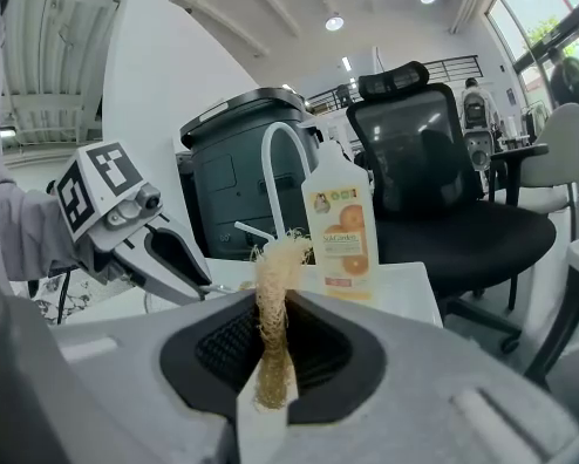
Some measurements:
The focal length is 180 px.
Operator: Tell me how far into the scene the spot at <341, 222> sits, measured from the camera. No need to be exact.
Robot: Close to 24 cm.
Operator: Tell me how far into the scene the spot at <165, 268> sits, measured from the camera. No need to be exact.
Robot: Close to 16 cm.
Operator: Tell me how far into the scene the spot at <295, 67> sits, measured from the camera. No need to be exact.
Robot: Close to 427 cm.
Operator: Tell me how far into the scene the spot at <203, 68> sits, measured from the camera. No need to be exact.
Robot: Close to 156 cm.
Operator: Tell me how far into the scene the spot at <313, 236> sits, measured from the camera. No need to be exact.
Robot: Close to 28 cm.
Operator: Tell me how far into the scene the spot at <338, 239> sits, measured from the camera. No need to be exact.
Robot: Close to 26 cm.
